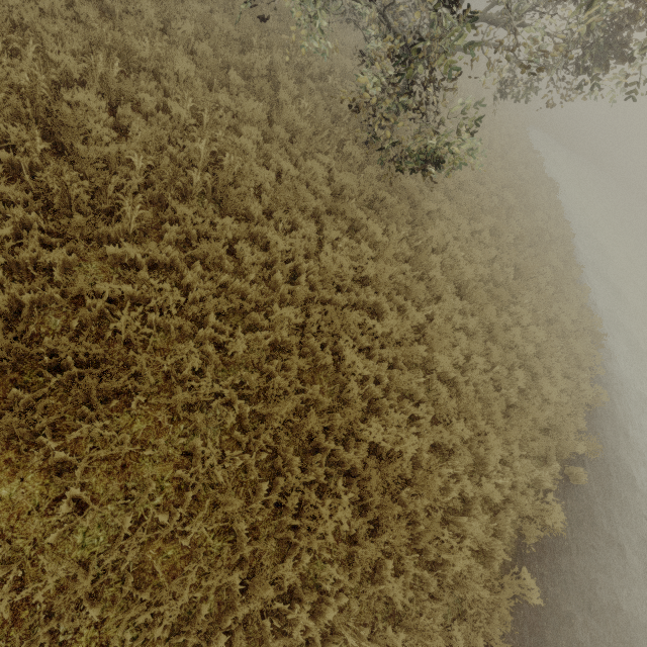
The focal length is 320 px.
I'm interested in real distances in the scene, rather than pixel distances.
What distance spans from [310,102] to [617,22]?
22.8 feet

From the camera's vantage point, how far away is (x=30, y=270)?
429cm

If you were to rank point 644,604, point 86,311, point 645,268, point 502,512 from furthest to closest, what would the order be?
point 645,268, point 644,604, point 502,512, point 86,311

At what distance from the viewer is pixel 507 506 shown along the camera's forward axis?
22.1ft

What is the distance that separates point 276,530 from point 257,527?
287 mm

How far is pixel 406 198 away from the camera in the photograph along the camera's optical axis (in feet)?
33.6

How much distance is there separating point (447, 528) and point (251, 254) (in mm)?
6102

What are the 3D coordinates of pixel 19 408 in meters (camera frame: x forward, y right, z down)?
(3.52, -3.30, 0.93)

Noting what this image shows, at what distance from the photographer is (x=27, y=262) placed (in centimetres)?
420

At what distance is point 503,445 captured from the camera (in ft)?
24.8

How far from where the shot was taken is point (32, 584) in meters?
3.15

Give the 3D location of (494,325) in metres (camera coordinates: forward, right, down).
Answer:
(9.72, 5.15, 0.05)

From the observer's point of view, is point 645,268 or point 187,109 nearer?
point 187,109

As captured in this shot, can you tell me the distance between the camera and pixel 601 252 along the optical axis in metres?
23.7

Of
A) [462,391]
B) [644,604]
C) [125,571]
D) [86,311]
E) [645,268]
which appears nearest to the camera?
[125,571]

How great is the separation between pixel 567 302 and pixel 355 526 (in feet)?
45.2

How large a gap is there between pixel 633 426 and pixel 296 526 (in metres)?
15.0

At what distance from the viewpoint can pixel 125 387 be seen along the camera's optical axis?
13.2ft

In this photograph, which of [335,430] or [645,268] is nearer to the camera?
[335,430]

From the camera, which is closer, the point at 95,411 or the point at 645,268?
the point at 95,411

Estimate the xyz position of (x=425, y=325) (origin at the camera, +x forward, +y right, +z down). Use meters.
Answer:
(8.01, 2.51, 0.04)

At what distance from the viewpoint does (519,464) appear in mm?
7336

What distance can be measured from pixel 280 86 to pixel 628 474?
16225 mm
